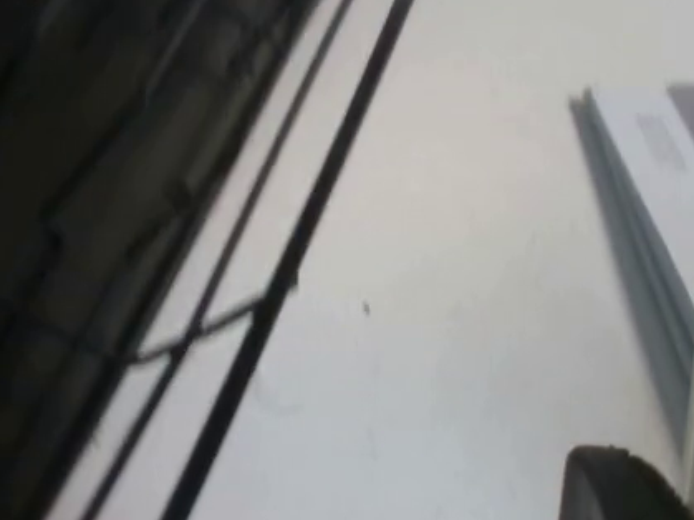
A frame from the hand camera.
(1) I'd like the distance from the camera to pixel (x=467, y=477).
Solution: Looks like 37.1 cm.
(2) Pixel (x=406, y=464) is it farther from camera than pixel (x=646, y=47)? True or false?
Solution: False.
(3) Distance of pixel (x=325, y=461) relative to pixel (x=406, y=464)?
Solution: About 3.2 cm, straight-line.
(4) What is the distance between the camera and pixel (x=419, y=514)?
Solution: Approximately 35.6 cm.
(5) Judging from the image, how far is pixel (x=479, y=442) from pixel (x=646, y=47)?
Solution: About 24.0 cm, straight-line.
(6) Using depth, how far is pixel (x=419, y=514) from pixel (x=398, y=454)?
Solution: About 2.2 cm apart.
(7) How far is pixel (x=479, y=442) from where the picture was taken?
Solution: 38.0 cm from the camera.
